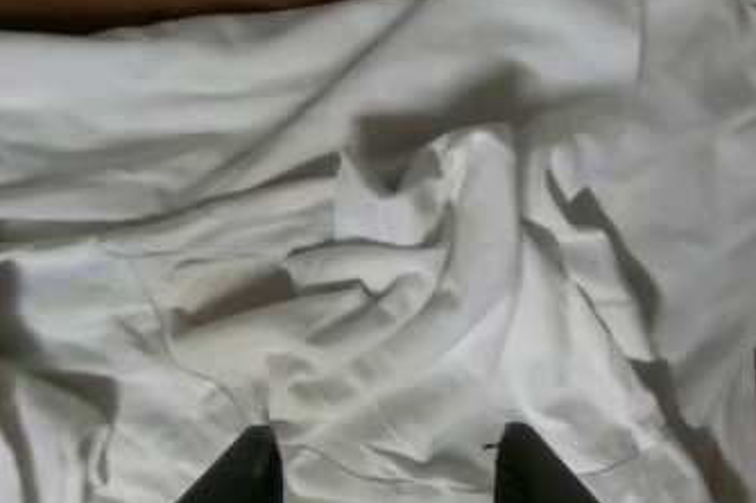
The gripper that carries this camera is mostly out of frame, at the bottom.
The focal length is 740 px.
### From fingertips to the white cloth at pixel 383,223, what's the distance?
Options: 0.112 m | 0.078 m | 0.159 m
0.159 m

